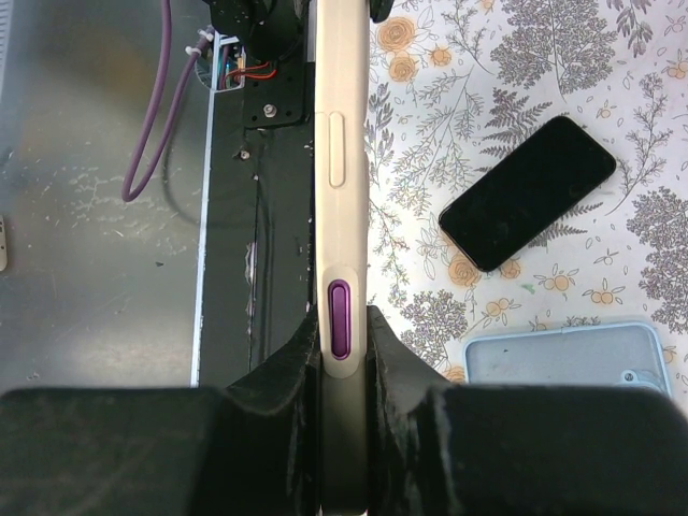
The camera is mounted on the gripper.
1. What depth does the camera see the empty light-blue case near (570, 360) at (inches)? Reply in plain English.
The picture puts the empty light-blue case near (570, 360) at a depth of 13.7 inches.
2. Which one is closer up, point (590, 264) or the cream phone case near (340, 161)? Reply in plain English.
Of point (590, 264) and the cream phone case near (340, 161), the one in front from the camera's view is the cream phone case near (340, 161).
3. does point (242, 445) sit closer to the lens than point (628, 20) does
yes
4. Do you think point (404, 40) or the bare black phone near (529, 194) is closer to the camera? Reply in plain English.
For point (404, 40) versus the bare black phone near (529, 194), closer to the camera is the bare black phone near (529, 194).
5. How far from the bare black phone near (529, 194) is the cream phone case near (340, 161) (inches)? Reply in plain English.
The segment joining the cream phone case near (340, 161) and the bare black phone near (529, 194) has a length of 12.5 inches.
6. quick q: point (312, 264) under 6.9 inches from the cam?
no
7. quick q: point (254, 289) under 29 inches from the cam?
yes
